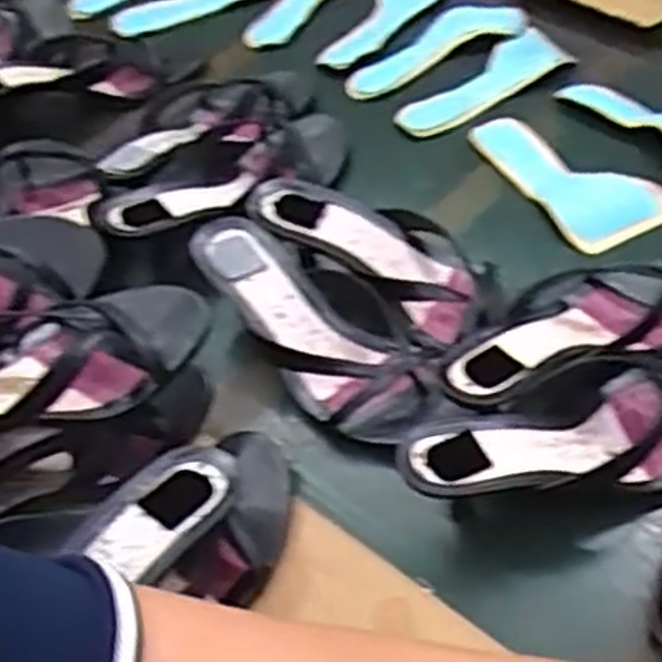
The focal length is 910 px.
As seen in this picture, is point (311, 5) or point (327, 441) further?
point (311, 5)

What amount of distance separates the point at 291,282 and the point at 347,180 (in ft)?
0.636

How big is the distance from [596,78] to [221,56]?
37.5 centimetres

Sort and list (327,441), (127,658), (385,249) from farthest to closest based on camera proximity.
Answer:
(385,249) > (327,441) > (127,658)

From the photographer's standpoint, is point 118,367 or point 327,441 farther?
point 327,441

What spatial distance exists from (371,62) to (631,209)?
333mm

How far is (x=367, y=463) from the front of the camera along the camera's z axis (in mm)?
613

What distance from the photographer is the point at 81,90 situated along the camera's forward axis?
3.125ft

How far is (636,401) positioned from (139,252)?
0.395m

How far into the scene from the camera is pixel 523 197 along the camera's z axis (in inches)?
30.52

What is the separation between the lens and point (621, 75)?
0.878m

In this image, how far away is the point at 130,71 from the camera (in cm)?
95.2

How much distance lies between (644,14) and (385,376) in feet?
1.720

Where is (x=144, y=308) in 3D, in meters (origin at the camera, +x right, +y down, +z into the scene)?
(-0.114, -0.012, 0.585)

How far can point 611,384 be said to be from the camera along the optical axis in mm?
612

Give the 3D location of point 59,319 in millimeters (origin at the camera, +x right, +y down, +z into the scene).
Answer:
(-163, -5, 577)

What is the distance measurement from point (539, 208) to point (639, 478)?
294 millimetres

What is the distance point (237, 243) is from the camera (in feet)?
2.299

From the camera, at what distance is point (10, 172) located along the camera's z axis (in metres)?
0.871

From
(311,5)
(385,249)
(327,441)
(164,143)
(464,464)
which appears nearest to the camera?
(464,464)

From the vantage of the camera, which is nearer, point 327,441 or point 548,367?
point 548,367

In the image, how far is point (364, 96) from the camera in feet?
3.006

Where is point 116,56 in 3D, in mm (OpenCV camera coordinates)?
(-207, -266, 965)
